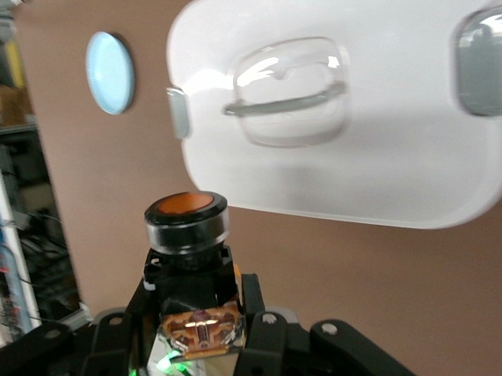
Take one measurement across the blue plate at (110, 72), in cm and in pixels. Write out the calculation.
True size ≈ 18.5 cm
Edge pixels: (110, 34), (110, 113)
Apparent size = 113 − 34 = 79 px
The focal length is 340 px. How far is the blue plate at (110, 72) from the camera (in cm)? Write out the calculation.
Depth = focal length × true size / apparent size = 340 × 18.5 / 79 = 79.6 cm
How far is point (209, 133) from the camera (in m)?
0.400
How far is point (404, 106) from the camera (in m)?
0.251
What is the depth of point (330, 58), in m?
0.283
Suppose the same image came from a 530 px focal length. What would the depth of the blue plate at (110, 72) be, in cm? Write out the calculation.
Depth = focal length × true size / apparent size = 530 × 18.5 / 79 = 124.1 cm
